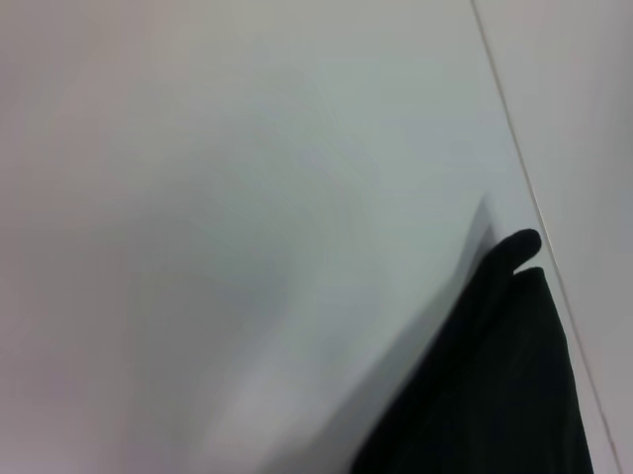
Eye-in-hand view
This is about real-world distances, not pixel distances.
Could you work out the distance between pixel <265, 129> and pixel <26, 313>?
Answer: Approx. 88 millimeters
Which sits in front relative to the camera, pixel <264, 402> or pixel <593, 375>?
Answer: Pixel <264, 402>
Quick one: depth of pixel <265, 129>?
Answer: Approx. 181 millimeters
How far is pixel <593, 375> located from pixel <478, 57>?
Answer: Approx. 263 millimeters
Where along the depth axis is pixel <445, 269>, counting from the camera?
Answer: Approx. 267 millimeters
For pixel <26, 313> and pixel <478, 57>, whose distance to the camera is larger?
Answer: Pixel <478, 57>
